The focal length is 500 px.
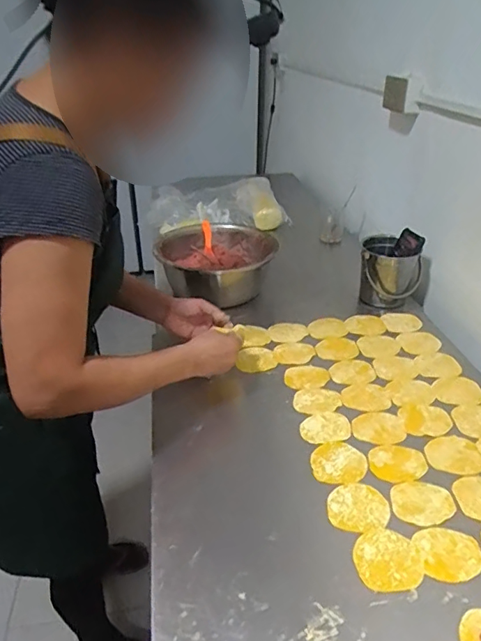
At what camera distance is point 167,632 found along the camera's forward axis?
534mm

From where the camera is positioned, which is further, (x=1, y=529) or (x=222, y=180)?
(x=222, y=180)

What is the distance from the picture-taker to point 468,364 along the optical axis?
3.348 feet

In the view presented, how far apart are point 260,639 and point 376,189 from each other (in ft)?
3.514

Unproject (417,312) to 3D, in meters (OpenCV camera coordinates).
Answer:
(0.400, -0.018, 1.122)

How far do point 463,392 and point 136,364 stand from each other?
564mm

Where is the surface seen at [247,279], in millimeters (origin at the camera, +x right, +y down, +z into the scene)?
(16, -91, 1085)

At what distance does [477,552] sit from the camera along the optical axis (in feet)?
1.995

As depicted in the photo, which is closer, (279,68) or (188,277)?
(188,277)

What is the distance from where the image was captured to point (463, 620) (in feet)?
1.769

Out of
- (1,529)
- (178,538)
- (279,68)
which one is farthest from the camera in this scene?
(279,68)

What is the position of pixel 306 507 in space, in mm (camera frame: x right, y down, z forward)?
(89, 253, 669)

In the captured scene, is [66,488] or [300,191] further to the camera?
[300,191]

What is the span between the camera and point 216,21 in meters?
0.905

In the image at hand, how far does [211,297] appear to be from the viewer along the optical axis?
1112mm

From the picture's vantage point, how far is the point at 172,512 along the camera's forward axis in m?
0.663

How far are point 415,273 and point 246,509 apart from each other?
0.664 meters

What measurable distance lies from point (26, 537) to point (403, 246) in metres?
0.942

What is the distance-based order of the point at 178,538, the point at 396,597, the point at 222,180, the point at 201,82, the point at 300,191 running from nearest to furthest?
the point at 396,597, the point at 178,538, the point at 201,82, the point at 300,191, the point at 222,180

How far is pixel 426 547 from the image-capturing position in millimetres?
614

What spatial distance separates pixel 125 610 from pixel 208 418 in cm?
73.2

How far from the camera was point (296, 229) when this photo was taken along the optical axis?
4.851 ft

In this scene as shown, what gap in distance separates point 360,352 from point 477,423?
0.804ft
